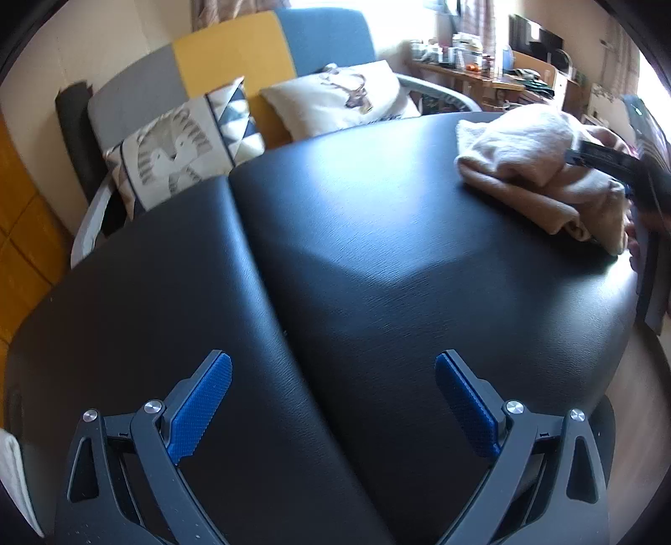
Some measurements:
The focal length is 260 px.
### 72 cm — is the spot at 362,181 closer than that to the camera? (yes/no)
Yes

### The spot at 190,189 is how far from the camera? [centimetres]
38.4

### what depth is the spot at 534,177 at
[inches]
9.0

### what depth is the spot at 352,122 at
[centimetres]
71.2

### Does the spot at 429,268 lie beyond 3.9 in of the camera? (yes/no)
Yes

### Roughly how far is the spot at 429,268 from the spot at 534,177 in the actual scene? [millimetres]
200

